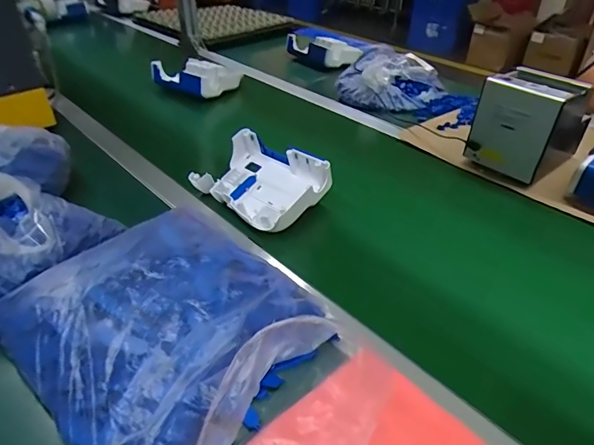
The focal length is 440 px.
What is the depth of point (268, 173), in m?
0.637
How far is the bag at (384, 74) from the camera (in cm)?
98.6
